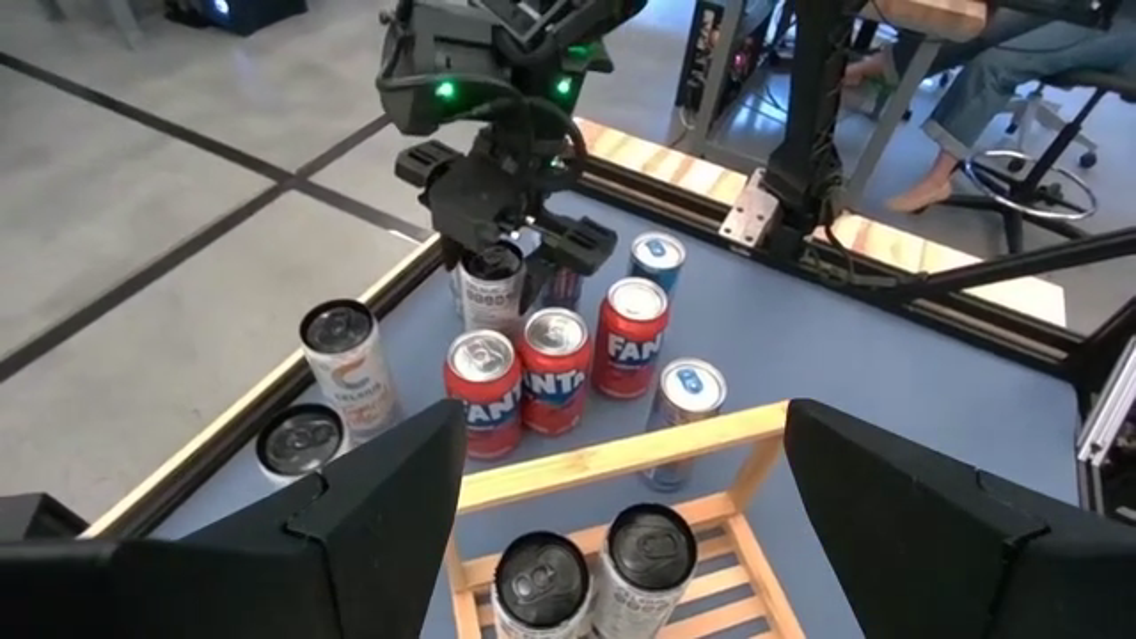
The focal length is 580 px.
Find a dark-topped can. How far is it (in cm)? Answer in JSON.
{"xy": [648, 552], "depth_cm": 33.8}
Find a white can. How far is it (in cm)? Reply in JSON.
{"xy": [338, 327], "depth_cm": 43.9}
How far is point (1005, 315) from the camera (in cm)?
70.0
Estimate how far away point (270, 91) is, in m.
2.538
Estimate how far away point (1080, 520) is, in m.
0.061
